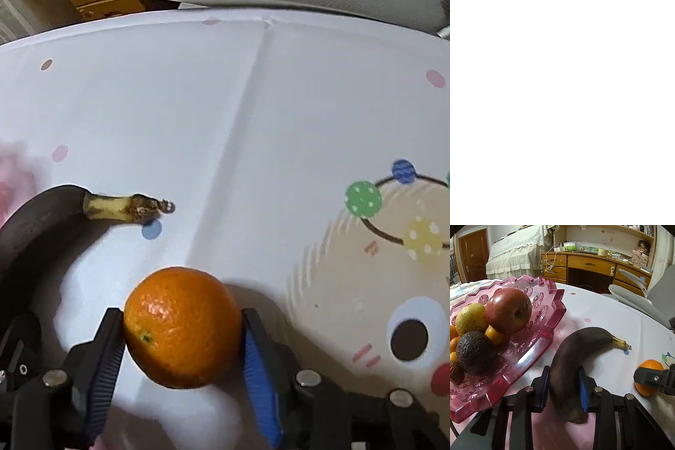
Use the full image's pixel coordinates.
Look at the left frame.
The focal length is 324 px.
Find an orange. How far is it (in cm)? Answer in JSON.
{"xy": [182, 327], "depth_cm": 9.9}
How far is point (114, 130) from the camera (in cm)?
18.5
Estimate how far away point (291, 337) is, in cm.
12.1
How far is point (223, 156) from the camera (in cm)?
15.5
